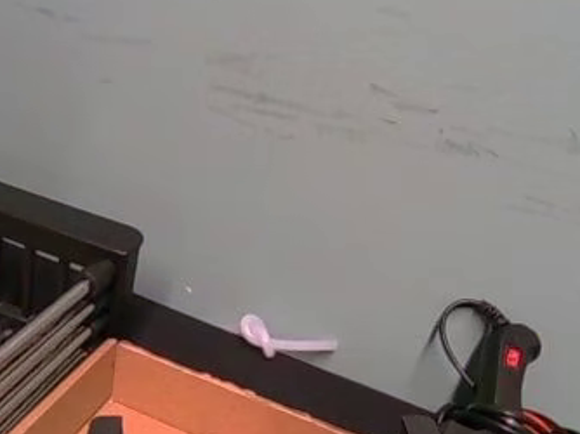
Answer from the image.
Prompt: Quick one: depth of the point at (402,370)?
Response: 0.446 metres

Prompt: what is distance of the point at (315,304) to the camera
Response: 0.450 metres

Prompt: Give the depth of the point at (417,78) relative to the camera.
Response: 0.385 metres

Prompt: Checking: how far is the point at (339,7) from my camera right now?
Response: 0.386 metres

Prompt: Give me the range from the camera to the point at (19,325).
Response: 0.394 metres

